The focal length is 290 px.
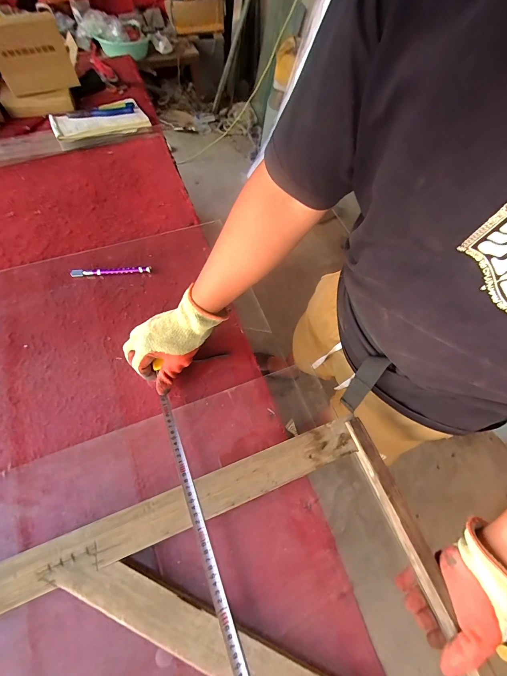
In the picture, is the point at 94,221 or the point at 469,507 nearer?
the point at 94,221

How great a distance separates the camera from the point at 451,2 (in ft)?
0.529

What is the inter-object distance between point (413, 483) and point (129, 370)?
1.337 metres

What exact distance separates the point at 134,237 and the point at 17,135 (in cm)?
61.4

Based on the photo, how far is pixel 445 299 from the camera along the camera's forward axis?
0.850 ft

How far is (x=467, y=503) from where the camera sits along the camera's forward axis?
1275 millimetres

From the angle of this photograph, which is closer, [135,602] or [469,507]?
[135,602]

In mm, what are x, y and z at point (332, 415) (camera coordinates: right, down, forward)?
(261, 256, 957)

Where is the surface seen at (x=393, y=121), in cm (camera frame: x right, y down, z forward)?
(10.5, -16.2, 21.8)

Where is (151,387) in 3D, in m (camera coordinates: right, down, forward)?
(-0.192, 0.094, 0.551)

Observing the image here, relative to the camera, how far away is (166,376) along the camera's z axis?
51.0 centimetres

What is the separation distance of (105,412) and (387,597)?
1.338 m

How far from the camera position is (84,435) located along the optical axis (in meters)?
0.506

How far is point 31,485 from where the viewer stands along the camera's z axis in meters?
0.469

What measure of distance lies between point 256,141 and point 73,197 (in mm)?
2184

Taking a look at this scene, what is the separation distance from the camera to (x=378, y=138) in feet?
0.790

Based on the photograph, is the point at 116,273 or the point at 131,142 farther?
the point at 131,142

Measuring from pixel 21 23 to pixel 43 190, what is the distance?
690 millimetres

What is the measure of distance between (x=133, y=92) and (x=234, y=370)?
1.177m

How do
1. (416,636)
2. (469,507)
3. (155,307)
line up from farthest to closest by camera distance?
(469,507), (416,636), (155,307)

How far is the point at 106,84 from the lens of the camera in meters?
1.127

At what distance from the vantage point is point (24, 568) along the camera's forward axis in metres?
0.408

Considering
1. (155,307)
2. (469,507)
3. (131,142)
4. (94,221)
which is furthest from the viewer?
(469,507)
